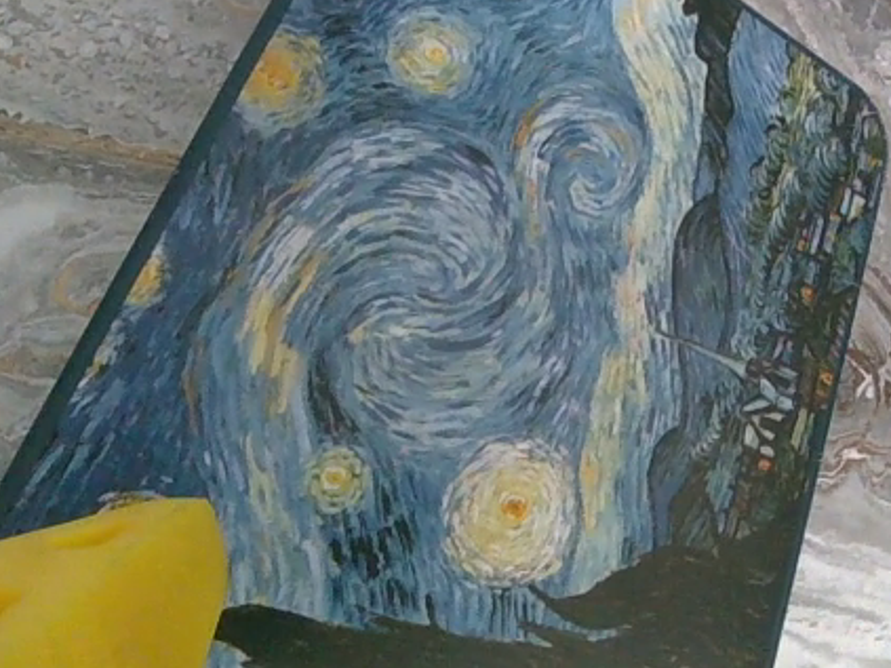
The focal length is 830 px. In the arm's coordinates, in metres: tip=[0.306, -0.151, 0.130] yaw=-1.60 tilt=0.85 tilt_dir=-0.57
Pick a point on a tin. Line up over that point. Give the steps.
Tin: pixel (498, 258)
Spot straight below the gripper: (447, 513)
Offset right in the image: about 0.006 m
Offset up in the image: about 0.040 m
Image right, in the arm's axes = (cos(yaw), sin(yaw)) = (cos(-1.60), sin(-1.60)) = (-0.029, -1.000)
Image up, in the arm's axes = (-sin(yaw), cos(yaw)) = (1.000, -0.029)
Move = offset right * image right + offset up * image up = 0.006 * (-0.029, -1.000) + 0.040 * (1.000, -0.029) = (0.040, -0.007) m
Goal = tip + move = (0.306, -0.151) + (0.040, -0.007) = (0.346, -0.158) m
Length of the move = sqrt(0.040^2 + (-0.007)^2) = 0.041 m
Lined up before the move (within 0.02 m)? 0.041 >= 0.02, so no
